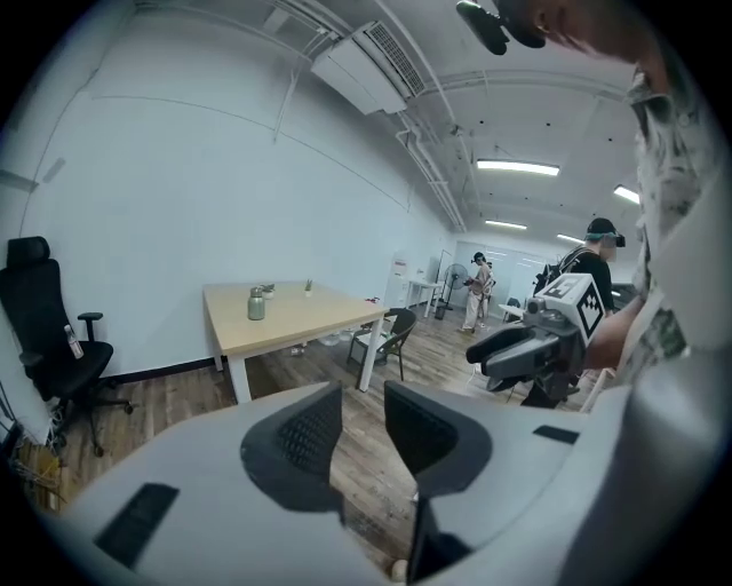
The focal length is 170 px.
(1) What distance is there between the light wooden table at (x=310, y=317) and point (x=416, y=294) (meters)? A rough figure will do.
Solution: I get 4.3 m.
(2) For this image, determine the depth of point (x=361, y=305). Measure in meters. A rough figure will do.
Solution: Looks like 1.3 m.
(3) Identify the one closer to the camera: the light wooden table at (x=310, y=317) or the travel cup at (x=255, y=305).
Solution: The travel cup.
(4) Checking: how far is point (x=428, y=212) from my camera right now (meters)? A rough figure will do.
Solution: Roughly 4.1 m.
